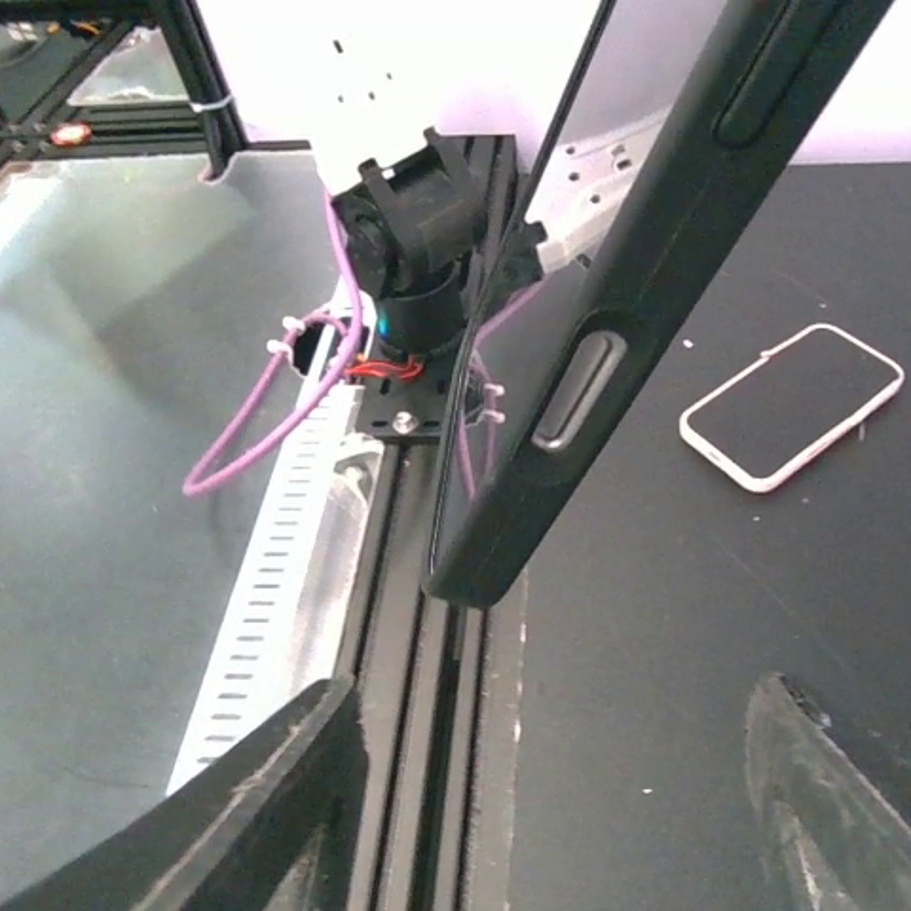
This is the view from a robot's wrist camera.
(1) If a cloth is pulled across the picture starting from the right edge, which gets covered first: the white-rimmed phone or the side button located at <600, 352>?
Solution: the white-rimmed phone
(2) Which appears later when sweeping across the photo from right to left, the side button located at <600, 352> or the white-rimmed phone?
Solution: the side button
